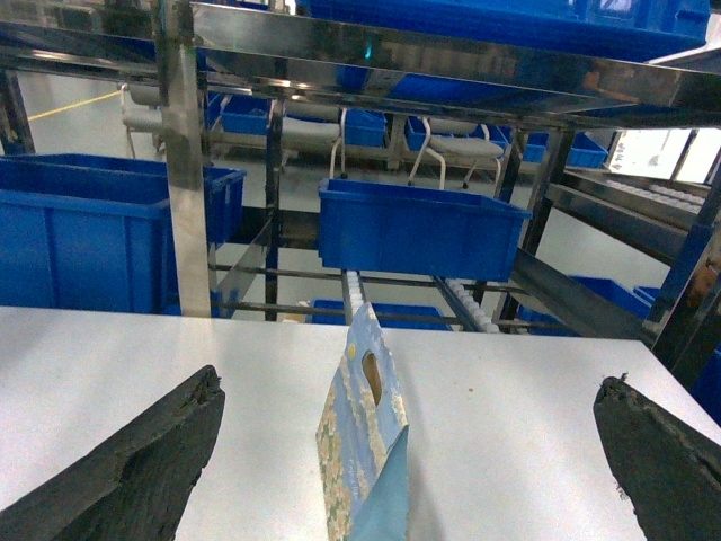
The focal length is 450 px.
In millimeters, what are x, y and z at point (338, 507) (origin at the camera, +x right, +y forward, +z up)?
(-23, 332, -166)

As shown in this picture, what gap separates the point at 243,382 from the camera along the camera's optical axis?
0.483m

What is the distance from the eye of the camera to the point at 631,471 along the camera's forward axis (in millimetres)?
90

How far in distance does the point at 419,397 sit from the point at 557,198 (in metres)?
0.878

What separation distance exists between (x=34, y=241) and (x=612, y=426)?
0.704 metres

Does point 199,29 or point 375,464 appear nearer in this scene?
point 375,464

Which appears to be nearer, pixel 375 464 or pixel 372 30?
pixel 375 464

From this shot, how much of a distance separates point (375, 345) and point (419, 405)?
190 mm

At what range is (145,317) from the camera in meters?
0.552

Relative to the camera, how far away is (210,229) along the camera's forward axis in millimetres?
536

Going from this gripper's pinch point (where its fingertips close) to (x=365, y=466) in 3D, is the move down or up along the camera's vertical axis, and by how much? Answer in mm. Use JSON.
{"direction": "down", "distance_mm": 97}

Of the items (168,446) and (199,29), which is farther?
(199,29)

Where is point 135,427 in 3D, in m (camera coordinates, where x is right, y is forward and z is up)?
(-0.040, 0.078, -0.025)

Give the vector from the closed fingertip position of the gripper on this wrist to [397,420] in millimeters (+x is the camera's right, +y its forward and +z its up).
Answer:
(7, 159, -57)

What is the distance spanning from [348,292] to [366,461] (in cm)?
60.2

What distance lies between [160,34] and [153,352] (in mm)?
325

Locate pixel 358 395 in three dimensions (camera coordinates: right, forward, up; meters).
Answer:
(-0.008, 0.328, -0.082)

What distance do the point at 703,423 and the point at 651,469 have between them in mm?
556

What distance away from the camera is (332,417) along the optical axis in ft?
1.232

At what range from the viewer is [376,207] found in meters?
0.973

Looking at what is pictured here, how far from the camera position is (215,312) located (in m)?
0.588

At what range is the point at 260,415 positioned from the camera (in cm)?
44.7

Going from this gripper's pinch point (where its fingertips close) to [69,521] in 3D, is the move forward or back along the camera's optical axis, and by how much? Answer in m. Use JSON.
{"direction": "back", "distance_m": 0.042}

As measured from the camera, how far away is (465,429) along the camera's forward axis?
45.6 centimetres

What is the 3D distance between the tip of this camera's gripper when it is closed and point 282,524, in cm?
31.1

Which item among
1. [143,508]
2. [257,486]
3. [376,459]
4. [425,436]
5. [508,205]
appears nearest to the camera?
[143,508]

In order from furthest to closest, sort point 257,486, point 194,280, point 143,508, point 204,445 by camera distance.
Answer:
point 194,280 > point 257,486 > point 204,445 > point 143,508
